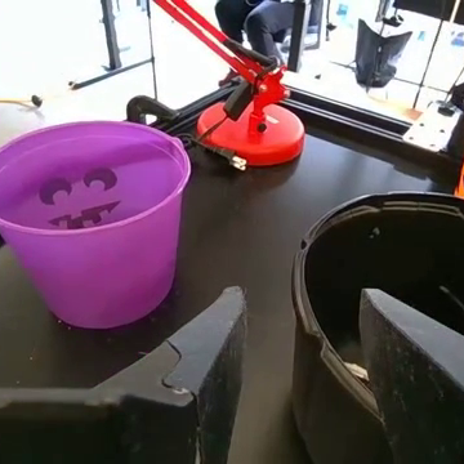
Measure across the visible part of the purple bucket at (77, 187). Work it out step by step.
Physical span: about 15.7 cm
Edge pixels: (59, 315), (88, 123)
Apparent span = sqrt((88 - 59)^2 + (315 - 123)^2) = 194 px
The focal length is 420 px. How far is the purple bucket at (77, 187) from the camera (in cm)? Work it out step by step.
Depth = focal length * physical span / apparent span = 420 * 15.7 / 194 = 34.0 cm
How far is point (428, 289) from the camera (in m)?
0.299
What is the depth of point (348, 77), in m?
3.044
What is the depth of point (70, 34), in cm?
325.3
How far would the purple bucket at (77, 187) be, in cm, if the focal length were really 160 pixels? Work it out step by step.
Depth = focal length * physical span / apparent span = 160 * 15.7 / 194 = 12.9 cm
